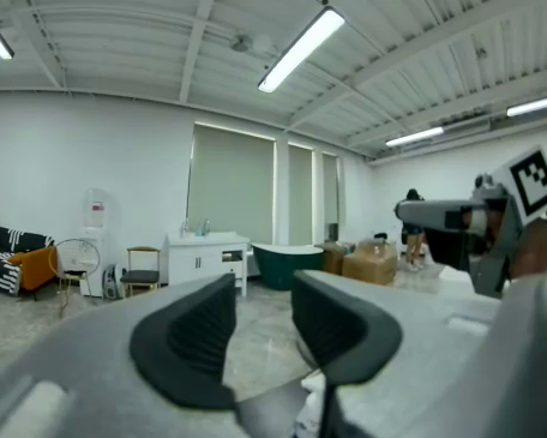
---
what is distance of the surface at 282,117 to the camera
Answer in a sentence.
The depth is 2.91 meters.
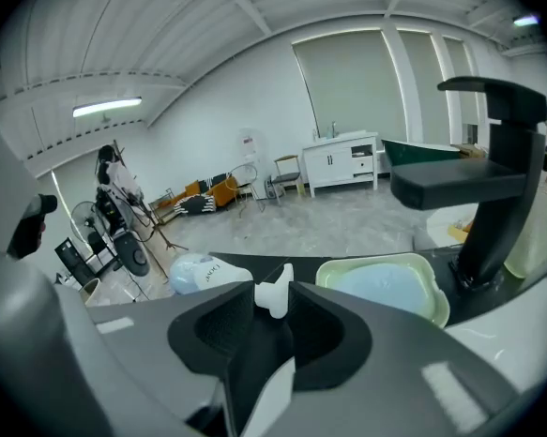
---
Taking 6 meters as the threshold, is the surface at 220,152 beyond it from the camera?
No.
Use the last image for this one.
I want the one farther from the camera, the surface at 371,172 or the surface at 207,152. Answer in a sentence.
The surface at 207,152 is deeper.
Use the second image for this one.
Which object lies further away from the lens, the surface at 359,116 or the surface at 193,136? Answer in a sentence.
The surface at 193,136 lies farther out.
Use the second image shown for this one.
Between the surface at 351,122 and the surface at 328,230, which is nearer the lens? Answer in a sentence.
I'd say the surface at 328,230.
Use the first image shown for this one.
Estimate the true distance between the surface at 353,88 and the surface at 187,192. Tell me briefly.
roughly 2.66 meters
